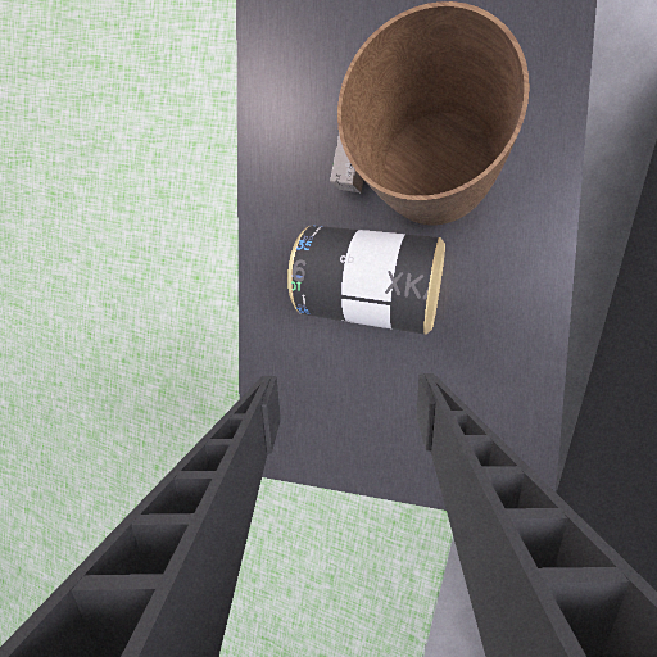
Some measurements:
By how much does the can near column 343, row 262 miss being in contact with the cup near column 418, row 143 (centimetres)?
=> Around 1.1 cm.
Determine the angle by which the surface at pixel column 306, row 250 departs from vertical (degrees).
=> Around 66°.
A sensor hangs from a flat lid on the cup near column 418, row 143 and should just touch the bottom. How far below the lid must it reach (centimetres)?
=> Around 11.6 cm.
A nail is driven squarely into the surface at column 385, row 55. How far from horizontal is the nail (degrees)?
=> Around 0°.
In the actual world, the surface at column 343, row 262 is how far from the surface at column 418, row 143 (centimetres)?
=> Around 13.2 cm.
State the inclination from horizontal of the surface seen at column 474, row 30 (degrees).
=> Around 90°.
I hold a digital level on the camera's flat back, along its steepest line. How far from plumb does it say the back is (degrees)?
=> Around 70°.
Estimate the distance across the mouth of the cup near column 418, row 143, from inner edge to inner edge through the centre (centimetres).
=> Around 9.5 cm.
